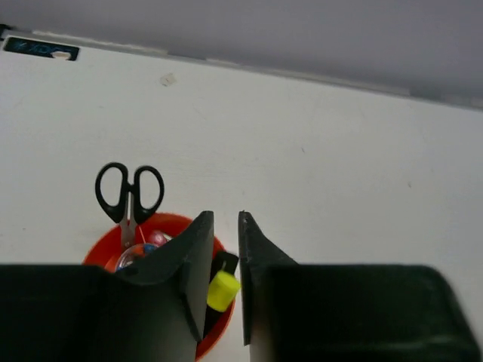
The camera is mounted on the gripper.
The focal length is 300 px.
Query: What is the separation between the fingertips and the scissors near [116, 211]? Answer in centimeters.
Result: About 17.3 centimetres from the scissors near [116, 211].
Query: Robot hand: nearer to the round red-orange plastic divided pot near [104, 254] or to the yellow-capped highlighter near [223, 288]?
Result: The yellow-capped highlighter is the closer one.
